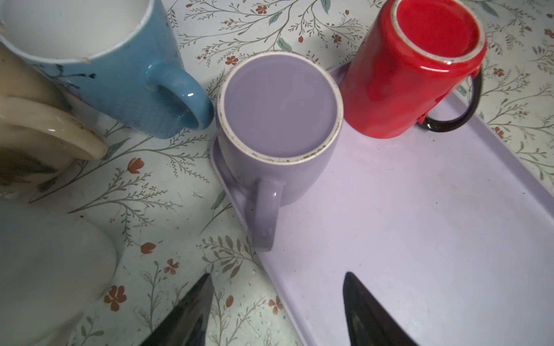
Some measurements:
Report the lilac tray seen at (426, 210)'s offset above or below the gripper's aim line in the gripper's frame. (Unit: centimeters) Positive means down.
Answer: +2.7
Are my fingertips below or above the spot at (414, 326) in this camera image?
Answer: above
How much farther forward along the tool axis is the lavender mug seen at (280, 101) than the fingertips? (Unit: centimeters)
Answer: 6.0
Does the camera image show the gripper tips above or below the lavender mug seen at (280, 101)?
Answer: below
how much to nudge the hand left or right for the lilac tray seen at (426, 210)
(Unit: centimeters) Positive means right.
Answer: +14.6
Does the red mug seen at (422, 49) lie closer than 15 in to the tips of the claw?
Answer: yep
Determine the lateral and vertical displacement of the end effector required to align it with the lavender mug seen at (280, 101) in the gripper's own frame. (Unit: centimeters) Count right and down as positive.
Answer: +0.3, -7.1
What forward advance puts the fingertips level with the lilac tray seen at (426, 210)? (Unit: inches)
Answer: 3.5
